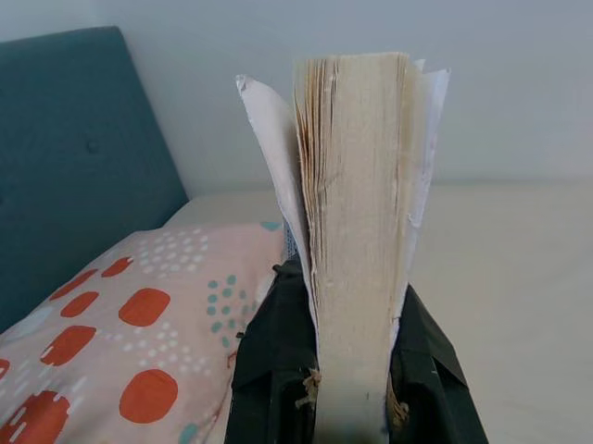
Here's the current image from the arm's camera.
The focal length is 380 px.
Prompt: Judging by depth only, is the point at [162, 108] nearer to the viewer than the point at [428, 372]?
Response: no

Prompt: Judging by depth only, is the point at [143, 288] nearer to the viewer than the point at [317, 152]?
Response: no

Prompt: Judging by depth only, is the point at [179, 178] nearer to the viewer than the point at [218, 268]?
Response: no

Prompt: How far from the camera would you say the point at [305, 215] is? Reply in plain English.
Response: Roughly 7.6 cm.

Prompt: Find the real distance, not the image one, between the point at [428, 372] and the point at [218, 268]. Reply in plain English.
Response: roughly 50.7 cm

